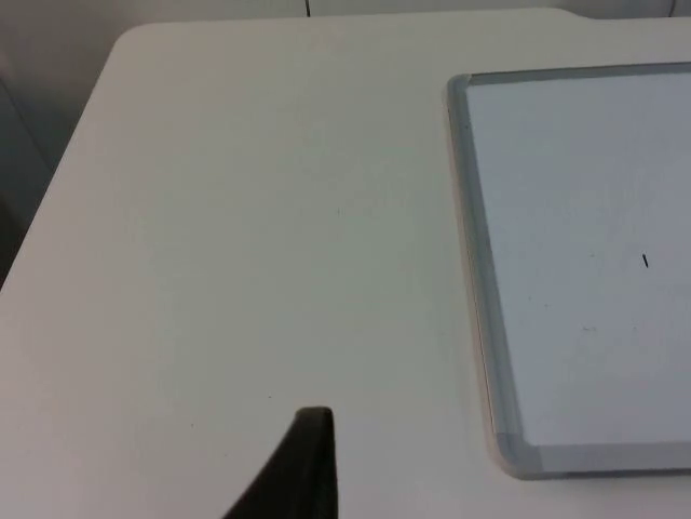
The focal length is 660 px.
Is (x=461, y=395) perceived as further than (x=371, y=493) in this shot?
Yes

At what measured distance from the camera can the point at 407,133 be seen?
594mm

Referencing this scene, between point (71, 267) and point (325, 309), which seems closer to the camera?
point (325, 309)

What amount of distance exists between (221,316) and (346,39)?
0.364m

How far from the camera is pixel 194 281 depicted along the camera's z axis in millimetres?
497

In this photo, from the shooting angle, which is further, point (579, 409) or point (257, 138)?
point (257, 138)

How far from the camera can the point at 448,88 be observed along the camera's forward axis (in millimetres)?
629

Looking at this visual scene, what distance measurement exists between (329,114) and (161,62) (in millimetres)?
202

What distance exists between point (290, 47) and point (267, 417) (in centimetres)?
42.6

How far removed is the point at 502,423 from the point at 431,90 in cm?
34.7

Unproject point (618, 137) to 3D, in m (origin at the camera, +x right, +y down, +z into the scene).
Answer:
(0.227, -0.113, 0.566)

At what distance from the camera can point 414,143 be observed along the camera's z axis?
585 mm

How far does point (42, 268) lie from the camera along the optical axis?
1.685ft

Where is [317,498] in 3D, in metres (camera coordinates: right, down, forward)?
(-0.004, 0.031, 0.091)

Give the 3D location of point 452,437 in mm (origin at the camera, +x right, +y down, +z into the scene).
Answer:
(63, 101, 405)

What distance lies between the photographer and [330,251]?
508 millimetres

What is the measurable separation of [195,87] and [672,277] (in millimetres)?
463

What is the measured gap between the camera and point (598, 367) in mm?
428

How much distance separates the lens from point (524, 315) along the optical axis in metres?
0.458

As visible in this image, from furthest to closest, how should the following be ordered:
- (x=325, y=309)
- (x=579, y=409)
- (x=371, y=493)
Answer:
(x=325, y=309)
(x=579, y=409)
(x=371, y=493)

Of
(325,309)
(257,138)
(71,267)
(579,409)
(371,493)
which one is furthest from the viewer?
(257,138)

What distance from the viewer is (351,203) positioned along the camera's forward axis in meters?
0.541

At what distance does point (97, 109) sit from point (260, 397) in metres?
0.368
